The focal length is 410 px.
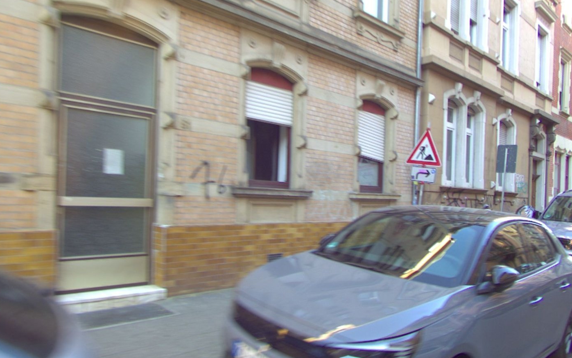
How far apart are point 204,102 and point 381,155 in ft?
15.2

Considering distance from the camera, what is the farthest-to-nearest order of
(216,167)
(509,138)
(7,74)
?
(509,138) > (216,167) > (7,74)

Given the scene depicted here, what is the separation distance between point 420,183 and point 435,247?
475 cm

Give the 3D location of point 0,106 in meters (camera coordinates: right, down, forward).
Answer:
(-2.96, -0.72, 4.10)

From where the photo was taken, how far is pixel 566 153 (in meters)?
18.4

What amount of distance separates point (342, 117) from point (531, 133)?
10.4 m

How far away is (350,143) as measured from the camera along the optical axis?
26.2ft

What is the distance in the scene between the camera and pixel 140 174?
17.2 ft

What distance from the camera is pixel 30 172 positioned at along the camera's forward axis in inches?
167

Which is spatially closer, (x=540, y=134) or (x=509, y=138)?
(x=509, y=138)

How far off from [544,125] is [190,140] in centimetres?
1496

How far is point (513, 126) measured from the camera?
1401 centimetres

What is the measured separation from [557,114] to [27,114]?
17.2 m

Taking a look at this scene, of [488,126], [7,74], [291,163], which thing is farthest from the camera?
[488,126]

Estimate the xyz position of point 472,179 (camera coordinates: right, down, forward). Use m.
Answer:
(5.32, 0.04, 11.93)

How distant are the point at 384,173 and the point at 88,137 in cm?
621

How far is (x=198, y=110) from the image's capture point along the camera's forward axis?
18.5 feet

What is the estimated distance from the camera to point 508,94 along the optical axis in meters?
13.0

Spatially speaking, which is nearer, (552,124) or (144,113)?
(144,113)

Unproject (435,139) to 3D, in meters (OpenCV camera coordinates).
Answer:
(3.56, -0.90, 9.97)

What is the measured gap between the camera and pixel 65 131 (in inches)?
183

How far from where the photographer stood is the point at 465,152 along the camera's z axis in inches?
438

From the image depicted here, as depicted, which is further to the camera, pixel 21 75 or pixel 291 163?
pixel 291 163
